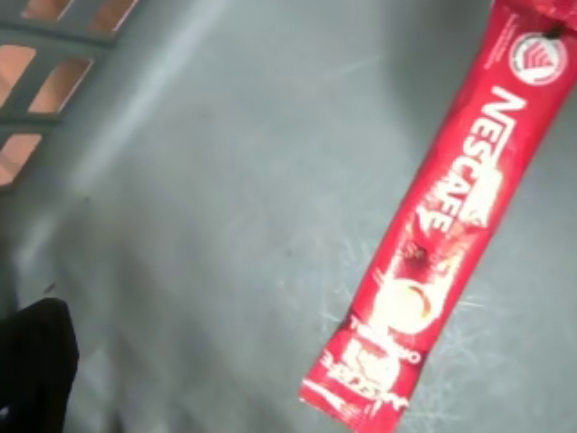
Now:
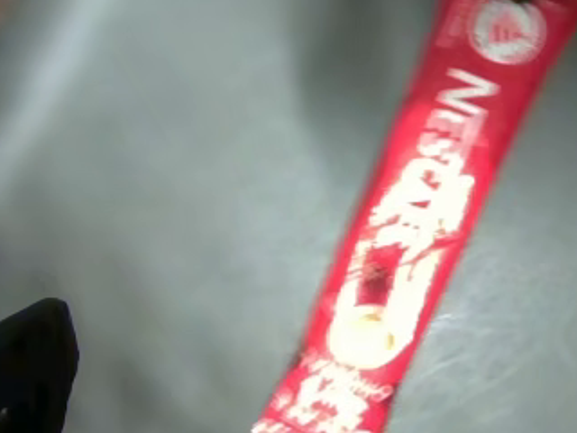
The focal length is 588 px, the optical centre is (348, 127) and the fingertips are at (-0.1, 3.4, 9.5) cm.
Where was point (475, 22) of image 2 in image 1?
[513, 51]
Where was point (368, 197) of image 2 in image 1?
[418, 187]
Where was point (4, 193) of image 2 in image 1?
[107, 168]
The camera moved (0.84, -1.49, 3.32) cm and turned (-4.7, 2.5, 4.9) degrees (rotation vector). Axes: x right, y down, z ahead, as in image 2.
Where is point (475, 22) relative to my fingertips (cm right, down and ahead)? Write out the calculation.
Match in image 1: (513, 51)
Lens distortion: small
Corrected for the turn = (513, 51) rotated by (4.7, -2.5, -4.9) degrees = (479, -10)
Parallax in y = -10 - 22 = -32 px
Pixels from centre = -10 - 127 = -137 px
Depth = (focal length · move down - pixels from centre · move ahead) / parallax = (588 · (-1.49) - (-137) · 3.32) / (-32) = (-876.12 - (-454.84)) / (-32) = -421.28 / (-32) = 13.2 cm
Right of the camera = (x - centre x) · depth / focal length = (475 - 348) · 13.2 / 588 = 2.9 cm
Down from the camera = (y - centre y) · depth / focal length = (22 - 127) · 13.2 / 588 = -2.4 cm
Offset = (right, down, depth) - fingertips = (2.9, -2.4, 13.2) - (-0.1, 3.4, 9.5) = (3.0, -5.8, 3.7) cm
Between the fingers? no
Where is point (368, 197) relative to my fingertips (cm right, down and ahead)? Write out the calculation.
Match in image 1: (418, 187)
Lens distortion: small
Corrected for the turn = (418, 187) rotated by (4.7, -2.5, -4.9) degrees = (395, 133)
Parallax in y = 133 - 197 = -64 px
Pixels from centre = 133 - 127 = 6 px
Depth = (focal length · move down - pixels from centre · move ahead) / parallax = (588 · (-1.49) - 6 · 3.32) / (-64) = (-876.12 - 19.92) / (-64) = -896.04 / (-64) = 14.0 cm
Right of the camera = (x - centre x) · depth / focal length = (368 - 348) · 14.0 / 588 = 0.5 cm
Down from the camera = (y - centre y) · depth / focal length = (197 - 127) · 14.0 / 588 = 1.7 cm
Offset = (right, down, depth) - fingertips = (0.5, 1.7, 14.0) - (-0.1, 3.4, 9.5) = (0.6, -1.7, 4.5) cm
Between the fingers? no
